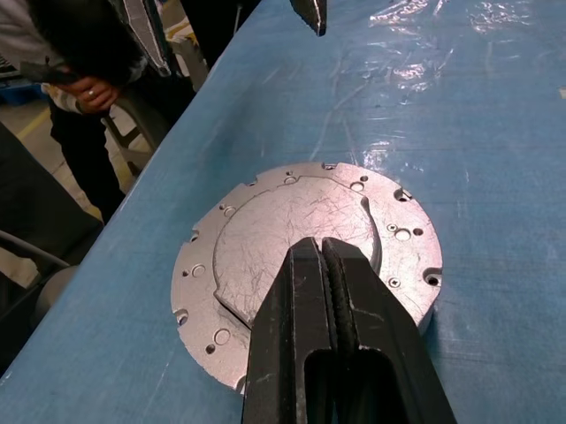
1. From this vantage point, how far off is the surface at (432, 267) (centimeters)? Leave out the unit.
11.0
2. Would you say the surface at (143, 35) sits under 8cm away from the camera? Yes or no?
no
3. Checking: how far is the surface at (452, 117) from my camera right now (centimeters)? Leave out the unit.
21.5
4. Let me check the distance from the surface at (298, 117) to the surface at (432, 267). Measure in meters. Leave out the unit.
0.170
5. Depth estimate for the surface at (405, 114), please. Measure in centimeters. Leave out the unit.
22.8
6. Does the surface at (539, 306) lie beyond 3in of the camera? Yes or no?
yes
